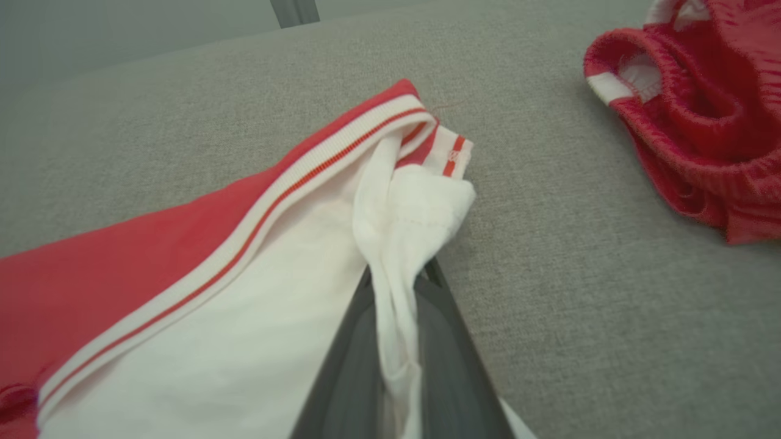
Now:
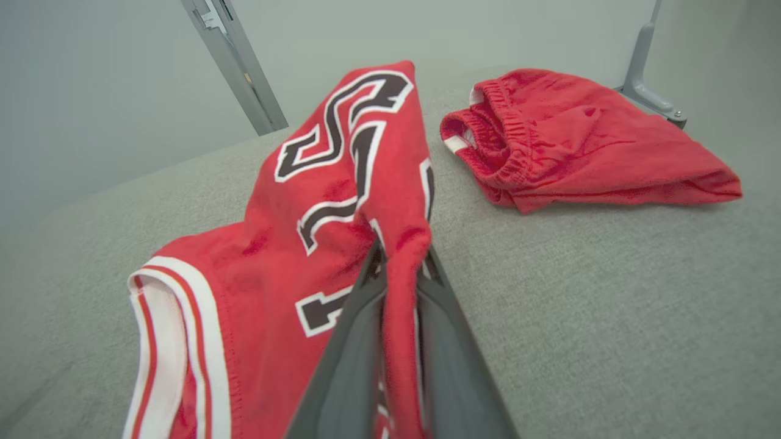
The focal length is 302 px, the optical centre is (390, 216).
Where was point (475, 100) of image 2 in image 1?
[658, 16]
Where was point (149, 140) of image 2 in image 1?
[149, 18]
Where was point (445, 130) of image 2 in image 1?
[593, 58]
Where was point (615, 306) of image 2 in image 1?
out of view
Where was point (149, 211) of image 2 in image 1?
[116, 114]
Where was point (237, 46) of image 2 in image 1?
out of view
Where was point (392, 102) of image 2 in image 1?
moved
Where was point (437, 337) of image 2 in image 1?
on the gripper
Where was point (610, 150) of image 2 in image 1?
out of view
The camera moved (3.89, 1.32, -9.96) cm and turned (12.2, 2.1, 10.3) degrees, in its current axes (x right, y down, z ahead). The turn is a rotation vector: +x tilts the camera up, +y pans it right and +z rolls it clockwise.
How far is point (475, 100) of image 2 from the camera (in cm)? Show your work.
Same point in image 1: (658, 16)
Lens distortion: too large to triangulate
Estimated depth: about 27.5 cm
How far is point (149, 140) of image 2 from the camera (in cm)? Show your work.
Same point in image 1: (149, 18)
Lens distortion: too large to triangulate
Estimated depth: about 64.1 cm
